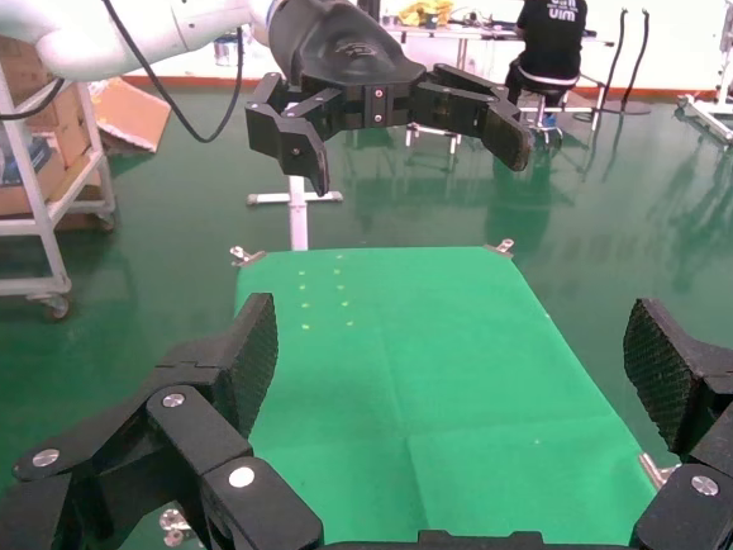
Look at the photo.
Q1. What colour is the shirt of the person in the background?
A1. Black

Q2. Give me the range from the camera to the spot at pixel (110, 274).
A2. The camera is 7.5 ft from the spot at pixel (110, 274).

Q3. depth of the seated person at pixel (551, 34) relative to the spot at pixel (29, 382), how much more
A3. That's about 4.8 ft.

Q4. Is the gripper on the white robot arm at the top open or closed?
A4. It is open, with its fingers spread apart.

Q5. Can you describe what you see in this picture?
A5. Your black gripper jaws are over a table with a green cover, with another robot arm and gripper across from you and a person seated on a stool in the background.

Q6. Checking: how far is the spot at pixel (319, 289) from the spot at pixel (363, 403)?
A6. About 1.1 ft apart.

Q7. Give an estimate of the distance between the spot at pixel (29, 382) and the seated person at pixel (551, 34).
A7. I get 10.3 ft.

